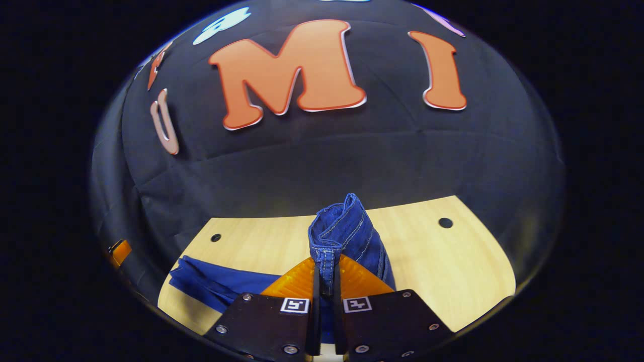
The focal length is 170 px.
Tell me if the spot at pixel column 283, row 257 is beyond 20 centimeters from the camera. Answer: Yes.
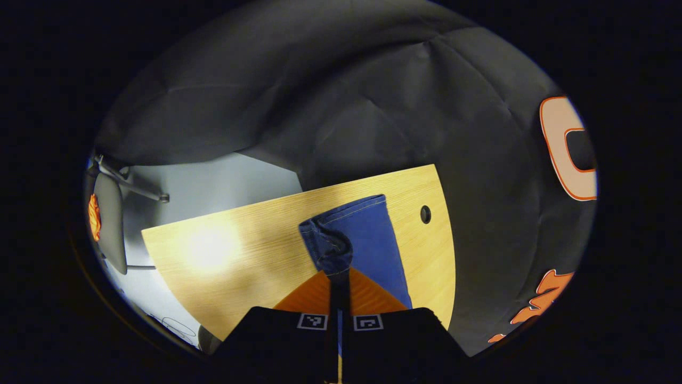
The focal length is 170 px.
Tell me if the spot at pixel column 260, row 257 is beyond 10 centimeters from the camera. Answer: Yes.
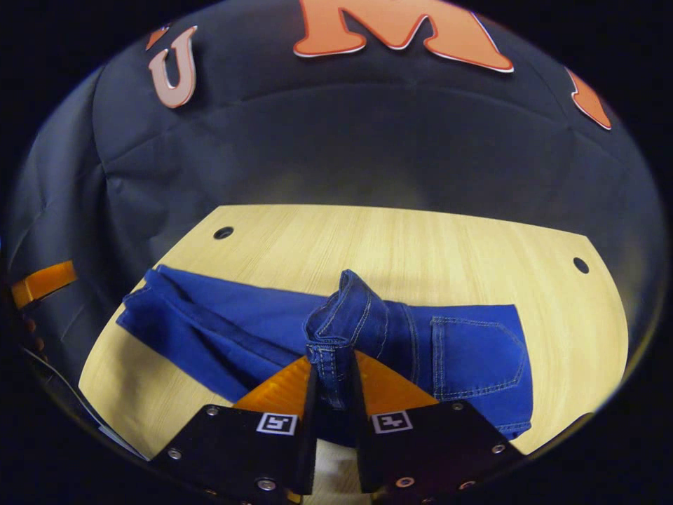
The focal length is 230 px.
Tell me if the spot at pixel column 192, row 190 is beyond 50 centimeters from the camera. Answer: Yes.
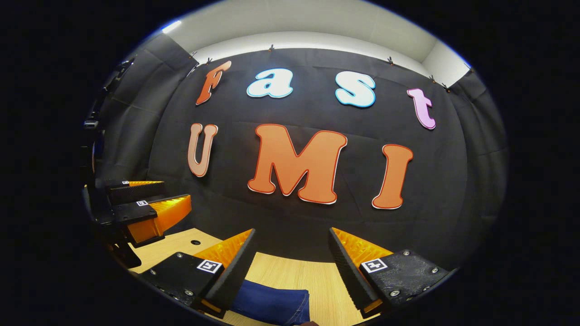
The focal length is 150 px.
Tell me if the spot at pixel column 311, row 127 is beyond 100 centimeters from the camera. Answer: No.
